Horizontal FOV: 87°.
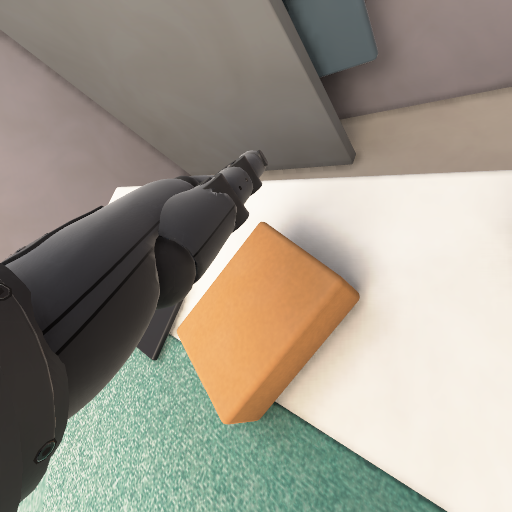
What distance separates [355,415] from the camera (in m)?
0.223

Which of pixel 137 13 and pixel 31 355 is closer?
pixel 31 355

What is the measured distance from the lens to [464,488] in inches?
6.83

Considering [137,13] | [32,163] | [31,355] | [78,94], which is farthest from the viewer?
[78,94]

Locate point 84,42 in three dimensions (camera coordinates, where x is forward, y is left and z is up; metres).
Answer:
(1.095, 0.694, 0.864)

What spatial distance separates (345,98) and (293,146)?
32.2 centimetres

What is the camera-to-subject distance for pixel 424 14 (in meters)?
0.849

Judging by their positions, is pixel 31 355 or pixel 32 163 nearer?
pixel 31 355

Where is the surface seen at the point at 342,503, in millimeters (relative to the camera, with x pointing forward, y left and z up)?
(205, -65, -187)

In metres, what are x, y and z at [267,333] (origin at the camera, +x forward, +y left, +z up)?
(0.234, -0.010, -0.067)

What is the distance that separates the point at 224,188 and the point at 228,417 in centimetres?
19.8

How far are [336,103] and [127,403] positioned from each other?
1.420 m

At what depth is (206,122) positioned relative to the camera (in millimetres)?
1320

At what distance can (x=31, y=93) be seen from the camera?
4.382 feet

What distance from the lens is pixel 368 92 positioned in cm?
117.5

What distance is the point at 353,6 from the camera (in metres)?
0.741

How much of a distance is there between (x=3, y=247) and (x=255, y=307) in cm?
166.6

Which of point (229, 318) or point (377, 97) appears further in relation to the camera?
point (377, 97)

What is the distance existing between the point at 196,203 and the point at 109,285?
0.158 ft

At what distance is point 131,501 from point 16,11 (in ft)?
5.452

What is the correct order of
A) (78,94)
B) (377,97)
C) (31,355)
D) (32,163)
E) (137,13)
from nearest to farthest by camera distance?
(31,355)
(137,13)
(377,97)
(32,163)
(78,94)

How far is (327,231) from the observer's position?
302mm

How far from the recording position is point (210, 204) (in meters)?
0.105
